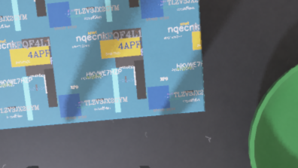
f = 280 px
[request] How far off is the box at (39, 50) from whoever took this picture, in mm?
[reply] Depth: 148 mm.
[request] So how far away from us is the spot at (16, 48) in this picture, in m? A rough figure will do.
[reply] About 0.15 m from the camera.
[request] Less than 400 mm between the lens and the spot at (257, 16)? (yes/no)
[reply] Yes.
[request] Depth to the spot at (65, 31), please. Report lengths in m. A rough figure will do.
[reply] I'd estimate 0.15 m.
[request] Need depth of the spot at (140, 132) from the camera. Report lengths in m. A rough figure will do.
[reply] About 0.24 m from the camera.
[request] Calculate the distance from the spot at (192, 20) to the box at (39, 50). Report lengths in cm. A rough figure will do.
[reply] They're about 9 cm apart.
